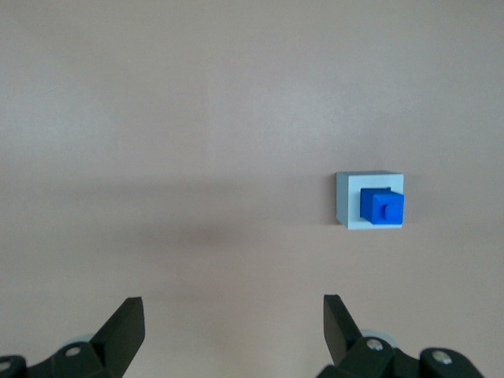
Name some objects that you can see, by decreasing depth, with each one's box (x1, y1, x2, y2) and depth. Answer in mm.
- light blue block: [336, 171, 404, 229]; 502 mm
- blue cube: [360, 188, 404, 225]; 448 mm

